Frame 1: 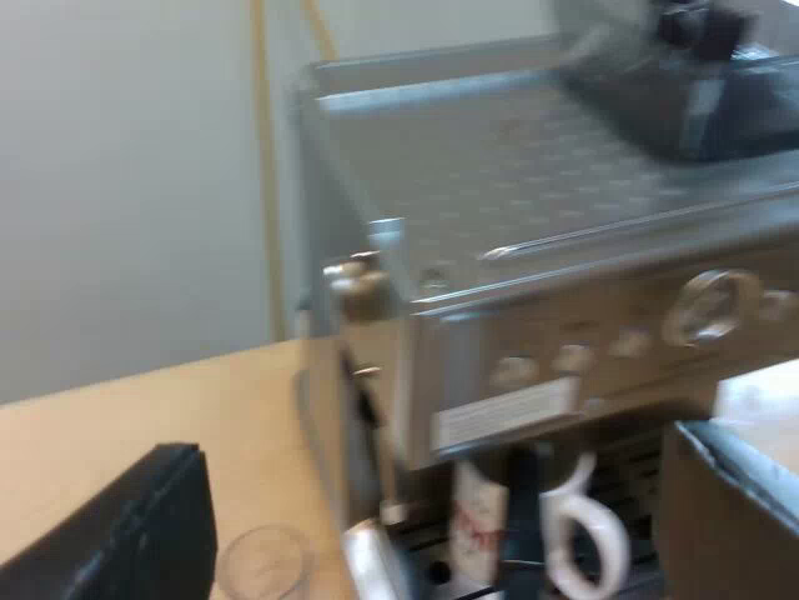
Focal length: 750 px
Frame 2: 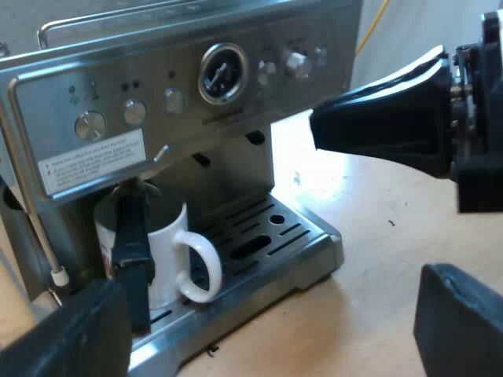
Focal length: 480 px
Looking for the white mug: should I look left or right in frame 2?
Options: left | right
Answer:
left
